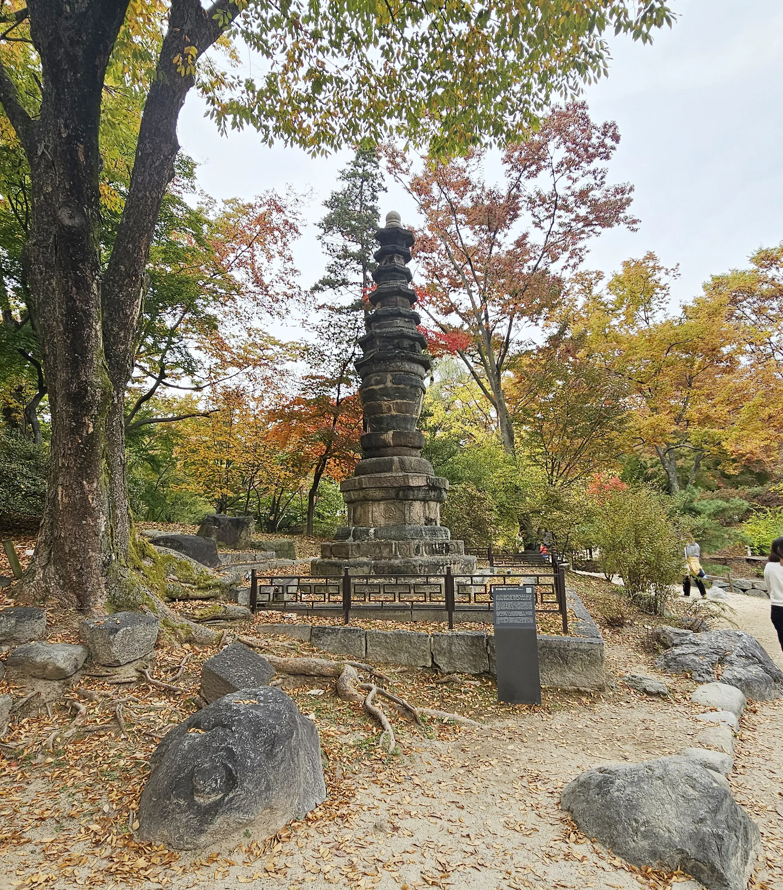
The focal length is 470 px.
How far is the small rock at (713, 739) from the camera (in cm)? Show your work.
Opposite edges: (696, 735), (734, 750)
Actual size: about 37.7 cm
Size in the image = sqrt((734 - 696)^2 + (750 - 735)^2) = 41 px
Distance from the camera = focal length * actual size / size in the image = 470 * 37.7 / 41 = 432.2 cm
